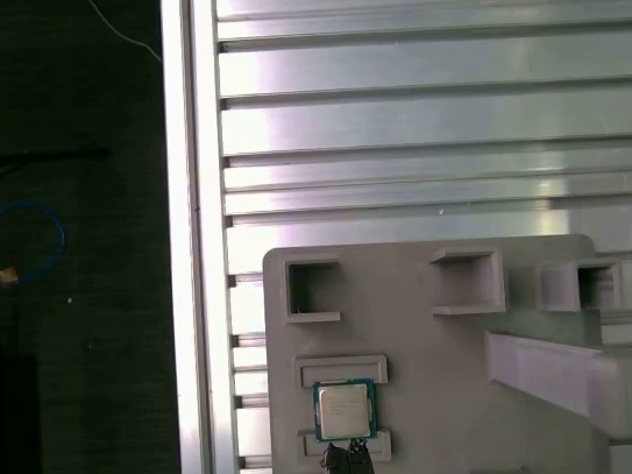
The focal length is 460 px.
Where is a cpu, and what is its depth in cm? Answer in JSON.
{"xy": [343, 409], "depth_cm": 28.2}
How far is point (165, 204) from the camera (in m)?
1.17
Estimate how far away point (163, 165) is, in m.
1.18
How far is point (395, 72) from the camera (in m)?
0.31
